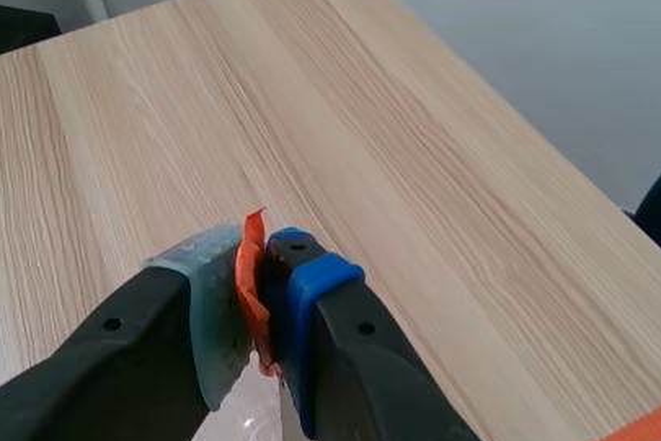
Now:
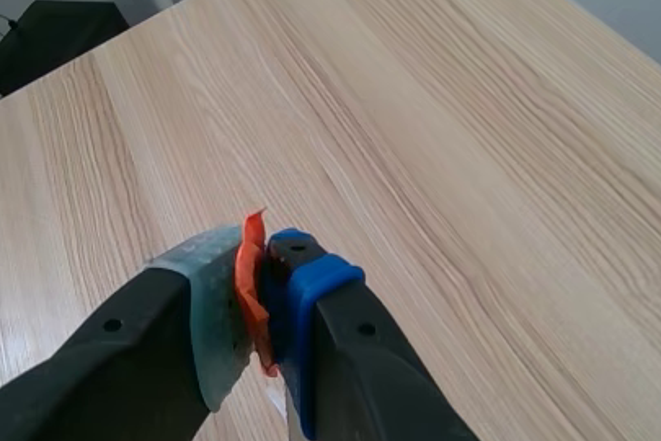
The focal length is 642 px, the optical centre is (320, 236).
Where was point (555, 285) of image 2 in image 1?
[422, 273]
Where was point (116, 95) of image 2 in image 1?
[57, 86]
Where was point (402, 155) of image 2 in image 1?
[309, 163]
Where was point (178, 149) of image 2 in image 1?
[111, 137]
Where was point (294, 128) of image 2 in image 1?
[218, 131]
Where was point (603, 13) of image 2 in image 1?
[494, 86]
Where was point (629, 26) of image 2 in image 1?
[514, 100]
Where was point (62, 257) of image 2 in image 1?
out of view
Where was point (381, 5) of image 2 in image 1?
[304, 42]
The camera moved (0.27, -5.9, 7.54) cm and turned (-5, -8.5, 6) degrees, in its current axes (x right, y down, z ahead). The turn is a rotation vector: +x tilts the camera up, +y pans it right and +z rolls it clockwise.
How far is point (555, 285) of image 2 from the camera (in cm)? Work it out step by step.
Same point in image 1: (422, 273)
Lens distortion: small
Without the rotation = (422, 273) rotated by (5, 8.5, -6) degrees = (523, 201)
Shift in y = 201 - 285 = -84 px
Pixels from centre = 201 - 236 = -35 px
Depth = (focal length * move down - pixels from centre * move ahead) / shift = (642 * (-5.9) - (-35) * 7.54) / (-84) = (-3787.8 - (-263.9)) / (-84) = -3523.9 / (-84) = 42.0 cm
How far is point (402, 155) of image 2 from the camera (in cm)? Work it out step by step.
Same point in image 1: (309, 163)
Lens distortion: small
Without the rotation = (309, 163) rotated by (5, 8.5, -6) degrees = (394, 101)
Shift in y = 101 - 155 = -54 px
Pixels from centre = 101 - 236 = -135 px
Depth = (focal length * move down - pixels from centre * move ahead) / shift = (642 * (-5.9) - (-135) * 7.54) / (-54) = (-3787.8 - (-1017.9)) / (-54) = -2769.9 / (-54) = 51.3 cm
